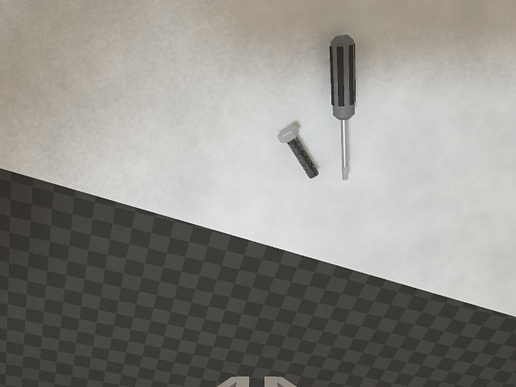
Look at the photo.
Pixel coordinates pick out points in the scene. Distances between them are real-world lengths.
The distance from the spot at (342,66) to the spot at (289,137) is 0.05 m.
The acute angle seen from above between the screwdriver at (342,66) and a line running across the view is 83 degrees.
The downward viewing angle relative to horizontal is 63 degrees.
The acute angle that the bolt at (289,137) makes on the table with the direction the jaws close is 58 degrees.
